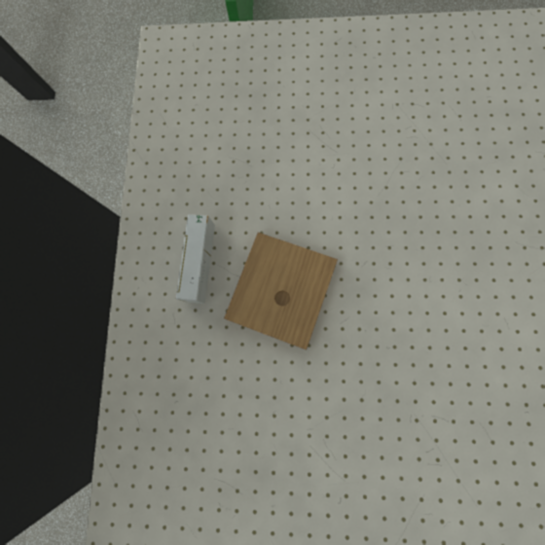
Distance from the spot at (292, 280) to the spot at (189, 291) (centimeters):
8.8
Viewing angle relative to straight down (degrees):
11
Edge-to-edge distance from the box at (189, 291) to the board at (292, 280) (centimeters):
2.3
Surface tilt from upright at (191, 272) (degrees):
90
